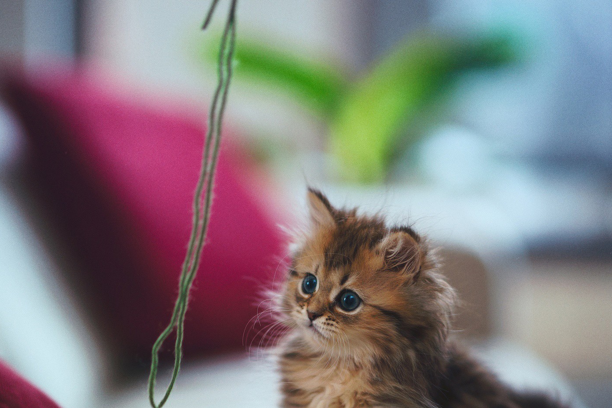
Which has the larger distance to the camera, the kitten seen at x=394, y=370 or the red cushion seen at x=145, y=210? the red cushion
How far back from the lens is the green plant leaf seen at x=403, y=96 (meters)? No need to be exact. 1.45 meters
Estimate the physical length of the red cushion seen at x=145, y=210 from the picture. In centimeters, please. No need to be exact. 35 centimeters
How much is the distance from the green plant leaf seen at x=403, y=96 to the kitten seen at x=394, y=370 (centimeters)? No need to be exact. 94 centimeters
